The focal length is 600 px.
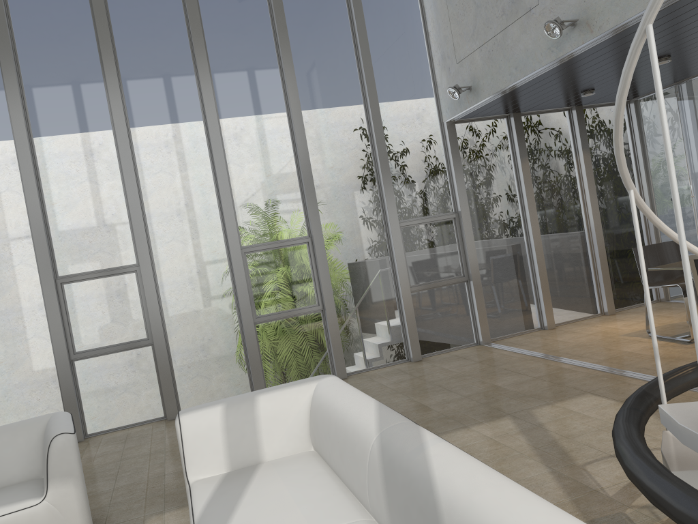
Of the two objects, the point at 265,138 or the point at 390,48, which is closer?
the point at 265,138

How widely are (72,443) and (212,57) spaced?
4.48m

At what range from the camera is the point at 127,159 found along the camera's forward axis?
6.10 m

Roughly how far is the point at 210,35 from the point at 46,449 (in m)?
4.70

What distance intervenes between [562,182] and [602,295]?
1549 mm

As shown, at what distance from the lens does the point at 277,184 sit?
665cm

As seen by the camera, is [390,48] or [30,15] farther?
[390,48]

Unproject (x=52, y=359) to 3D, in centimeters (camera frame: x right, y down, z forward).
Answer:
(-292, 96, 596)

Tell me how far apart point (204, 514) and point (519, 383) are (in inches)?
134

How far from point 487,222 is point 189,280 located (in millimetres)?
3578

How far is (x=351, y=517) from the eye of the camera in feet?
7.86

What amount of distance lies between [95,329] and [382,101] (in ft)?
13.1

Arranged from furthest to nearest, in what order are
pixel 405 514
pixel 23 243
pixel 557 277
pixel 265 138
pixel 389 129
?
1. pixel 557 277
2. pixel 389 129
3. pixel 265 138
4. pixel 23 243
5. pixel 405 514

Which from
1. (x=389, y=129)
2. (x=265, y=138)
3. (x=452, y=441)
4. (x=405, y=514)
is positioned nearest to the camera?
(x=405, y=514)

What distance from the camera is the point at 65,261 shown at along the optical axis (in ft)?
19.7

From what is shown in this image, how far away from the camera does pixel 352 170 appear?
6.90m

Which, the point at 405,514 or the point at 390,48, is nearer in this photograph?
the point at 405,514

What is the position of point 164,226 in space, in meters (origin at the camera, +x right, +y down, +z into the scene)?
(-1.92, -0.37, 6.29)

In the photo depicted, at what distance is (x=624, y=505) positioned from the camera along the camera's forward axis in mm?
2886

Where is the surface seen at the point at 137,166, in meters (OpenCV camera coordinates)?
(-2.18, -0.98, 6.23)

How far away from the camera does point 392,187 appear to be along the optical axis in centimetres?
691

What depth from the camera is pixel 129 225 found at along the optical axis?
6195 millimetres

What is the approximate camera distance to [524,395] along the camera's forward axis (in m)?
4.93
